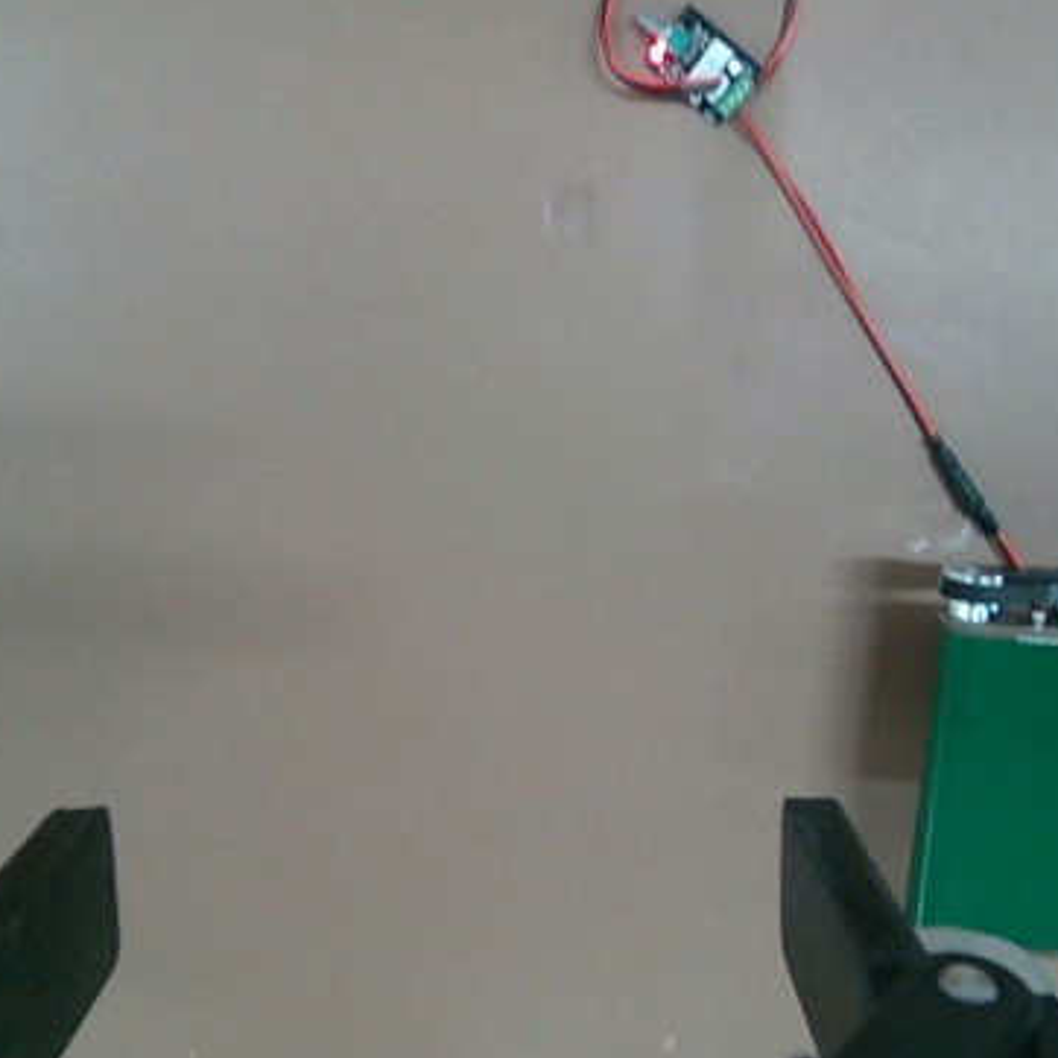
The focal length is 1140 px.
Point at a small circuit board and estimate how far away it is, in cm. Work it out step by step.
Pixel: (688, 51)
Edge pixels: (659, 21), (744, 101)
Apparent size = sqrt((744 - 659)**2 + (101 - 21)**2) = 117 px
Actual size ~ 5.6 cm
Distance from the camera = focal length * actual size / apparent size = 1140 * 5.6 / 117 = 54.6 cm
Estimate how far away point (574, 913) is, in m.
0.59
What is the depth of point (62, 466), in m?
0.55
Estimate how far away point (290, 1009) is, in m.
0.58
